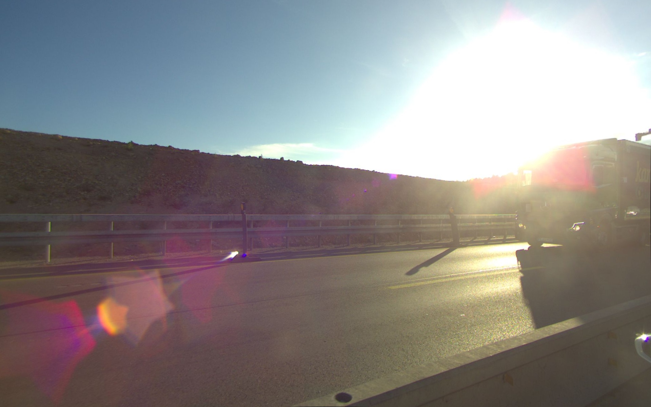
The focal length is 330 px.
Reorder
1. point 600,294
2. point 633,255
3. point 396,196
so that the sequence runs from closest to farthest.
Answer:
point 600,294 < point 633,255 < point 396,196

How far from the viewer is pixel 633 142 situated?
13.0 metres

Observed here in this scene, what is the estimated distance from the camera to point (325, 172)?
23669 millimetres

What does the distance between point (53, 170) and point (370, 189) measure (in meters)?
17.5

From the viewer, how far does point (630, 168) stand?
12.7 meters

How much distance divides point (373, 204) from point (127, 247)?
47.0 ft

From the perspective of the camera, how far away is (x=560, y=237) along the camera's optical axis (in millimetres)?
11381

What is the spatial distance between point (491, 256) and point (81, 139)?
19216mm

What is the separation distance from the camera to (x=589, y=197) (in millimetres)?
11507

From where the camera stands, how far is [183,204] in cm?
1498

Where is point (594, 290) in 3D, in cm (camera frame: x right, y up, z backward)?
(477, -146, -599)

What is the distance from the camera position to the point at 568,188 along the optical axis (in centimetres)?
1128

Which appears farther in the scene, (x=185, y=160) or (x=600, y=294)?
(x=185, y=160)

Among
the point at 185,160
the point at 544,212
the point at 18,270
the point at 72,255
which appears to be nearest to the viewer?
the point at 18,270

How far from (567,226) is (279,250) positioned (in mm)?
9568

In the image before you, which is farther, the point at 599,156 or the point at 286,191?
the point at 286,191

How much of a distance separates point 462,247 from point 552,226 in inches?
152

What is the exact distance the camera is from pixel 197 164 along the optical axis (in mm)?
18590

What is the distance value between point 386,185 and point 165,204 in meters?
15.5

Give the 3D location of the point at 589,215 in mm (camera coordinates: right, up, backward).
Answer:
(9154, -311, -11701)

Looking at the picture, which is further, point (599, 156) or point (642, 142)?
point (642, 142)

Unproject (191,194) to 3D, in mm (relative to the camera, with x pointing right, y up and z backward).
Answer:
(-6677, 554, -16313)

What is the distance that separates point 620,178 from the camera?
494 inches
